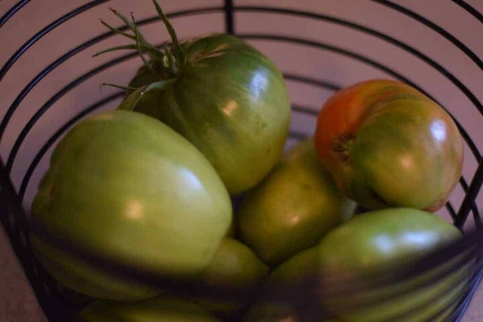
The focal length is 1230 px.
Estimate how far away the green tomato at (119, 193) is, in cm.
44.7
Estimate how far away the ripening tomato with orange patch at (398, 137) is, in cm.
48.8
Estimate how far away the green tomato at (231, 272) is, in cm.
48.8
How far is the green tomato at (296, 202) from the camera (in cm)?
51.0
